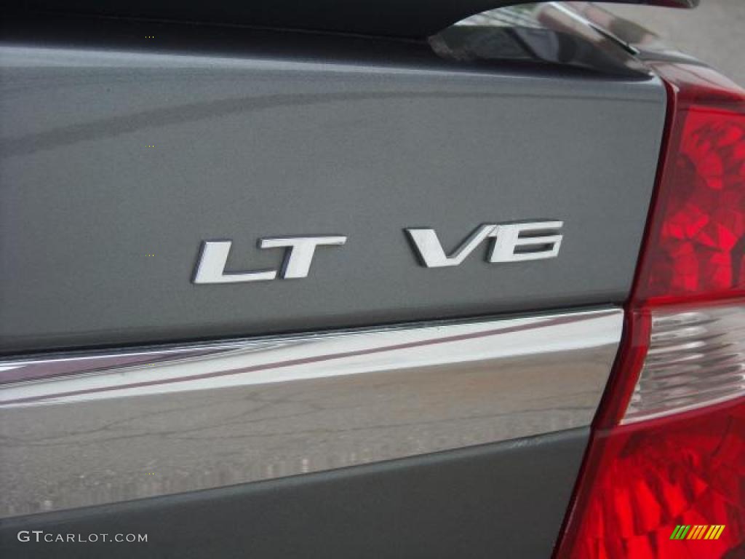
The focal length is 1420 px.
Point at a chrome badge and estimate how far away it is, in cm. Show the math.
Pixel: (423, 245)
Opposite edges: (196, 269), (562, 236)
Size in the image = √((562 − 196)² + (269 − 236)²) = 367 px
Physical size ≈ 17.0 cm
Distance from the camera = focal length × physical size / size in the image = 1420 × 17.0 / 367 = 65.8 cm
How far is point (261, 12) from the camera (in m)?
0.642
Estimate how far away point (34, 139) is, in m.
0.590
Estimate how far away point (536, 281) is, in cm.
68.3
